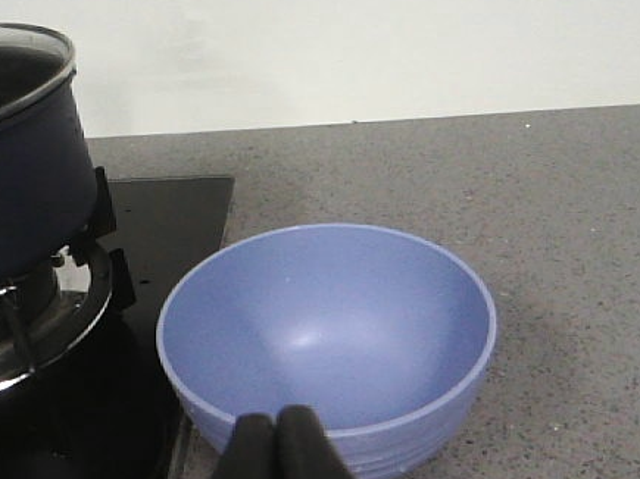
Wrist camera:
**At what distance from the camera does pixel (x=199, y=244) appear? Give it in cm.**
It's roughly 51.2cm from the lens.

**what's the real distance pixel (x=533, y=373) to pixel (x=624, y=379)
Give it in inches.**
1.7in

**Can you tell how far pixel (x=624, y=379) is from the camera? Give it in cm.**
38.1cm, roughly.

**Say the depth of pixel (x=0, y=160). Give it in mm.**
344mm, roughly.

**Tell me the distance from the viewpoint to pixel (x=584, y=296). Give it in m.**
Around 0.441m.

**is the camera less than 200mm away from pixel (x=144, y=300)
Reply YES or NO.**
NO

